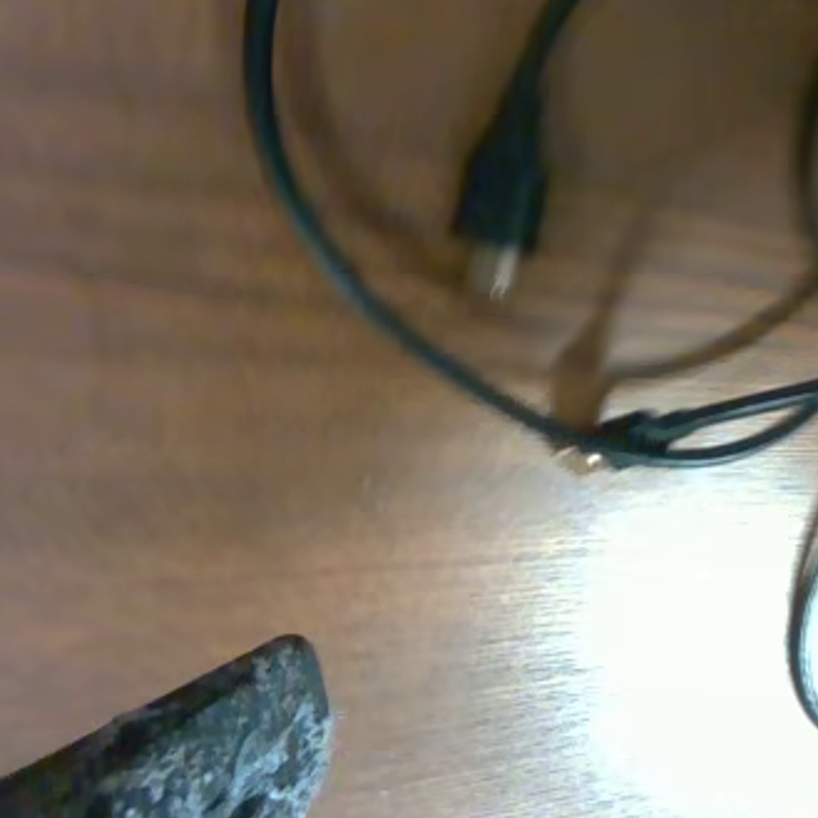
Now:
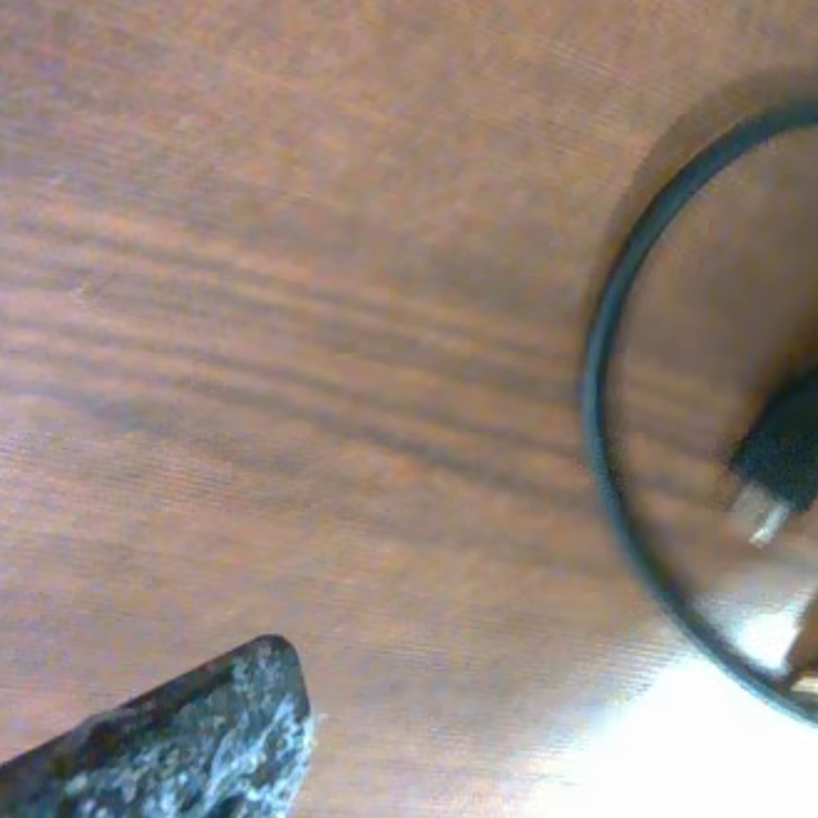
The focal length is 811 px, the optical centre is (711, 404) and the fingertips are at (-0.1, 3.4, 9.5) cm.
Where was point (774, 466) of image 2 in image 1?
[486, 213]
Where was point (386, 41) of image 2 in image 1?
out of view
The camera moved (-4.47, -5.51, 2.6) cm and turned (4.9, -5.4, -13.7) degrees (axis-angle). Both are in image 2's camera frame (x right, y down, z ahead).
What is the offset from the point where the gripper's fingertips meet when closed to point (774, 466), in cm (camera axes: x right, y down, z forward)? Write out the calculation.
Same point in image 1: (486, 213)
Lens distortion: small
With the camera's turn undone = (486, 213) rotated by (-4.9, 5.4, 13.7) degrees = (610, 250)
Parallax in y = 250 - 466 = -216 px
Pixels from centre = 250 - 404 = -154 px
Depth = (focal length × move down - pixels from centre × move ahead) / parallax = (811 × (-5.51) - (-154) × 2.6) / (-216) = (-4468.61 - (-400.4)) / (-216) = -4068.21 / (-216) = 18.8 cm
Right of the camera = (x - centre x) × depth / focal length = (774 - 711) × 18.8 / 811 = 1.5 cm
Down from the camera = (y - centre y) × depth / focal length = (466 - 404) × 18.8 / 811 = 1.4 cm
From the fingertips = (right, down, depth) - fingertips = (1.5, 1.4, 18.8) - (-0.1, 3.4, 9.5) = (1.6, -2.0, 9.3) cm
Is that point where the fingertips would close? no
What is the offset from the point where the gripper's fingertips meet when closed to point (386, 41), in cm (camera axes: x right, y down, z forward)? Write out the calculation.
Same point in image 1: out of view, so can't triangulate
Depth ≈ 14.9 cm
Right of the camera = (x - centre x) × depth / focal length = (386 - 711) × 14.9 / 811 = -6.0 cm
Down from the camera = (y - centre y) × depth / focal length = (41 - 404) × 14.9 / 811 = -6.7 cm
From the fingertips = (right, down, depth) - fingertips = (-6.0, -6.7, 14.9) - (-0.1, 3.4, 9.5) = (-5.9, -10.1, 5.4) cm
Is that point where the fingertips would close? no
